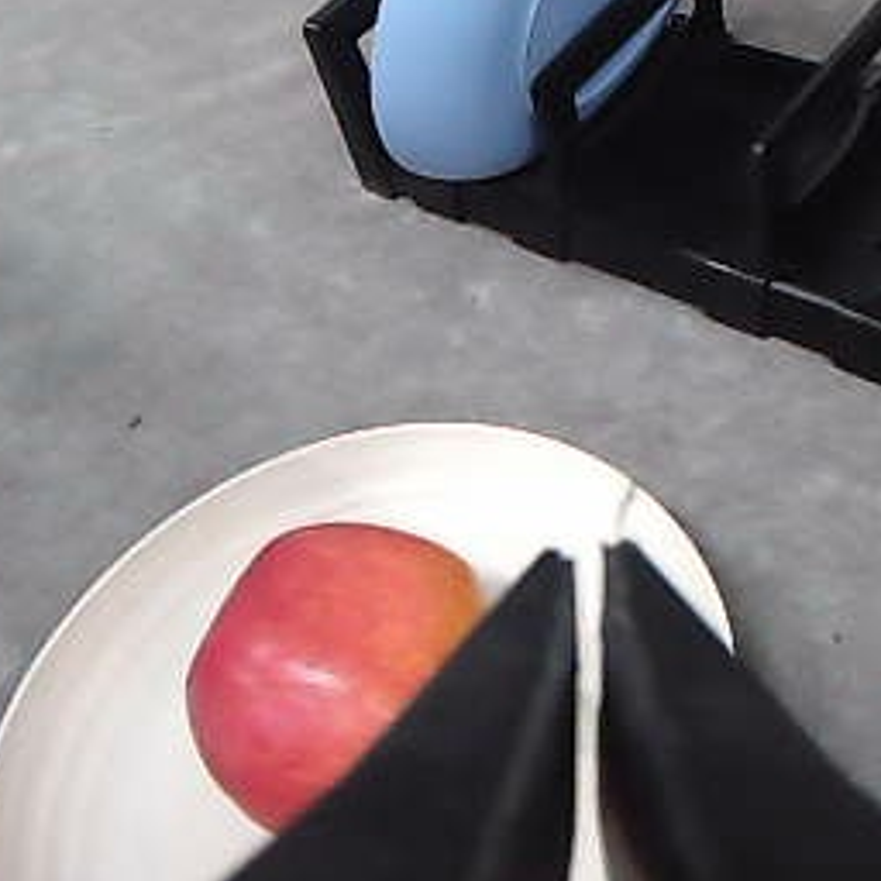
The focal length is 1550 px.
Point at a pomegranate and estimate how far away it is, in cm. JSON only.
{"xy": [321, 669], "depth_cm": 37.3}
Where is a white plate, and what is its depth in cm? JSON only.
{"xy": [91, 817], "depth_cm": 41.3}
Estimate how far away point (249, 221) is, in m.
0.603
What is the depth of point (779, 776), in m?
0.087
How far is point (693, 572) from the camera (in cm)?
41.9
